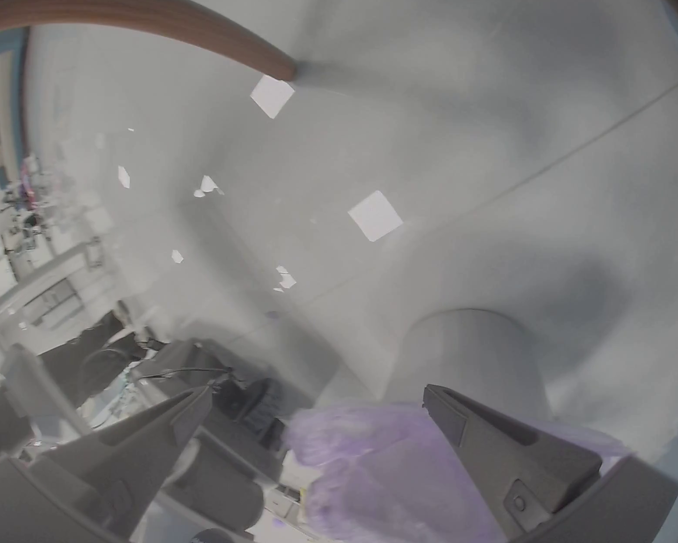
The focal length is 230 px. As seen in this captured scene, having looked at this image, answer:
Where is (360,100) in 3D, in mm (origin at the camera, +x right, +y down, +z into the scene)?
(25, -166, 191)

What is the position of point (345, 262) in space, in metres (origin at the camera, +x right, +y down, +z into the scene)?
(0.008, -0.011, 0.289)

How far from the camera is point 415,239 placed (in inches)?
9.55

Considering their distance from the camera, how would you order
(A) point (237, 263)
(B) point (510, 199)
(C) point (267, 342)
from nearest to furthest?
(B) point (510, 199), (A) point (237, 263), (C) point (267, 342)

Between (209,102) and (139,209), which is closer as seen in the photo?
(209,102)

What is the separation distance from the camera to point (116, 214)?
19.23 inches

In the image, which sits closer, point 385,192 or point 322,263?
point 385,192

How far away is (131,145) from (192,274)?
0.327 meters

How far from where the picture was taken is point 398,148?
204 millimetres

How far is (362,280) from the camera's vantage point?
293 millimetres

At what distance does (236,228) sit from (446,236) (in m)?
0.291

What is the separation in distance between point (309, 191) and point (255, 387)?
0.493m

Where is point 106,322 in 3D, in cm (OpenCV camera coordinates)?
(-139.7, 29.9, 92.2)

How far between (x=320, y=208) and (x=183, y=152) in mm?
256

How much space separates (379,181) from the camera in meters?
0.226

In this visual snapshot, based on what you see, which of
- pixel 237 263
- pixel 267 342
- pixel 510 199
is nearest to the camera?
pixel 510 199

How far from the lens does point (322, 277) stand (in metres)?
0.314

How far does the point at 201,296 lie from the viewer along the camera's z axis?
18.89 inches

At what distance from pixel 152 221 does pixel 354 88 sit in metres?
0.506

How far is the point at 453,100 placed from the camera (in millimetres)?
164

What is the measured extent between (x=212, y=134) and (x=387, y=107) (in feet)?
0.771

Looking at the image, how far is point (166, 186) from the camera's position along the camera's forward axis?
13.47 inches
